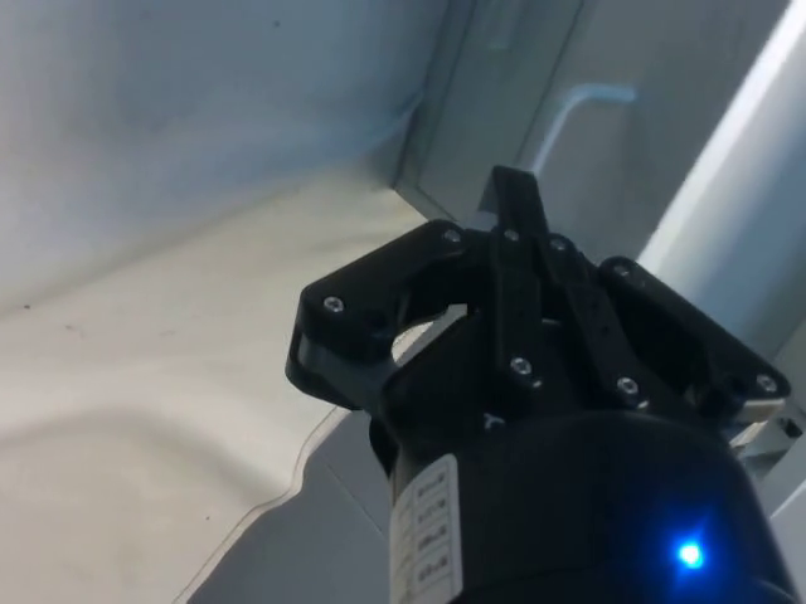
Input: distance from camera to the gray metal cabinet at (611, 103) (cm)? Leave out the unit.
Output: 42.8
